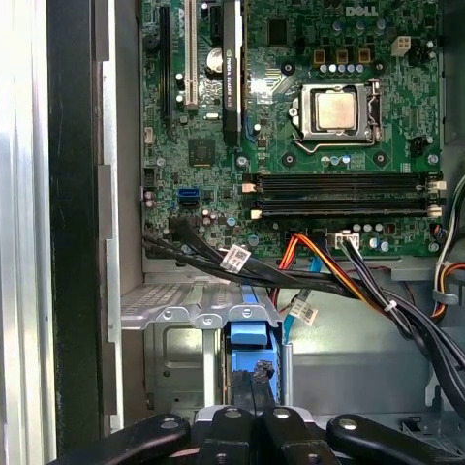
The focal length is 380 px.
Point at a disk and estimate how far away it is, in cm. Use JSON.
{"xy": [251, 333], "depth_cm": 17.0}
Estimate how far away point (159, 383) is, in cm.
32.8
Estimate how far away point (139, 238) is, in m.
0.30
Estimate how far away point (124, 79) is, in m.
0.27
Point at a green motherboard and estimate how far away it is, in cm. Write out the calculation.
Location: (208, 144)
Endpoints: (143, 128), (440, 128)
Span in pixels = 440 - 143 = 297 px
True span ≈ 24.2 cm
Distance from the camera = focal length × true span / span in pixels = 380 × 24.2 / 297 = 31.0 cm
